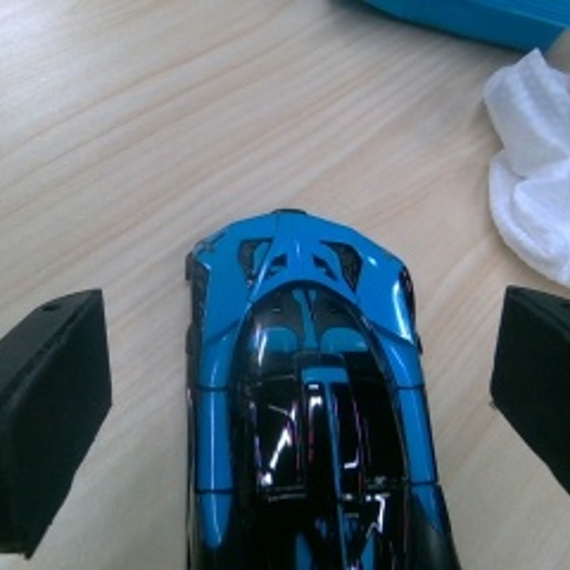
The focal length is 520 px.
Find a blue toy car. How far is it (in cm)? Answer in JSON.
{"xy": [317, 495], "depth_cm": 11.9}
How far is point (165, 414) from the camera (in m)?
0.152
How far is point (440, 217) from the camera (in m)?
0.198
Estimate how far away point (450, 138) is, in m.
0.217
